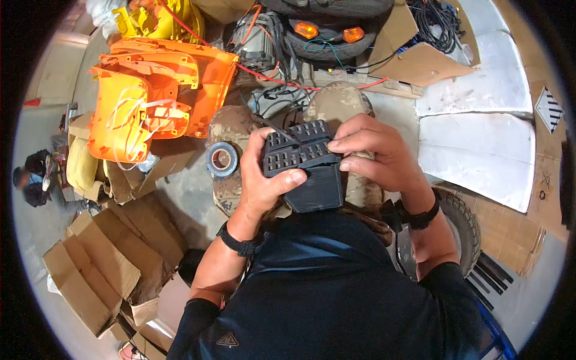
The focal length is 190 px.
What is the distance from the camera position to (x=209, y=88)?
54.0 cm

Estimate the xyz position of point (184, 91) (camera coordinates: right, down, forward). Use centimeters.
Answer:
(-34.9, -29.4, 46.7)

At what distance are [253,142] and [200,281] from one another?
276 mm

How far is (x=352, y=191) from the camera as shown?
1.281 ft

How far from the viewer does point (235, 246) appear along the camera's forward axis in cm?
29.2

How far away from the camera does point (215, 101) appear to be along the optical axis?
0.583 metres

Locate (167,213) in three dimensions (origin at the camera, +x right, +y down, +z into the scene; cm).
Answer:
(-74.7, 17.9, 90.3)

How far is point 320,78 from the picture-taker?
0.665 meters

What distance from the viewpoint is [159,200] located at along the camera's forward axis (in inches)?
34.62

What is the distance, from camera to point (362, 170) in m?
0.225

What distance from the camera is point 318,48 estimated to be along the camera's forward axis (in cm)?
45.2

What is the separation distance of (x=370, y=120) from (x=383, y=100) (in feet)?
2.464

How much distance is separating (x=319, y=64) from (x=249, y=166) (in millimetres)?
616

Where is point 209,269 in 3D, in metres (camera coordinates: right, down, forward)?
(-0.153, 0.158, 0.287)

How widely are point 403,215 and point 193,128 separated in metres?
0.694

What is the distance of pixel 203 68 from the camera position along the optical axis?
1.584ft

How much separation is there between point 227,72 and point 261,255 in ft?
1.909

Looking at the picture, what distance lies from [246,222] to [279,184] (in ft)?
0.335
